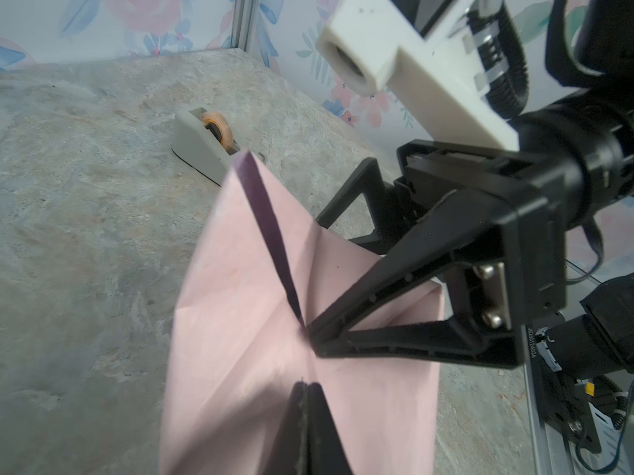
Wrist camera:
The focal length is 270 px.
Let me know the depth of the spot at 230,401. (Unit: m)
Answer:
~0.089 m
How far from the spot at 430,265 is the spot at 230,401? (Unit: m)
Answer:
~0.081 m
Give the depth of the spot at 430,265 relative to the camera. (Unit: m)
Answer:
~0.093 m
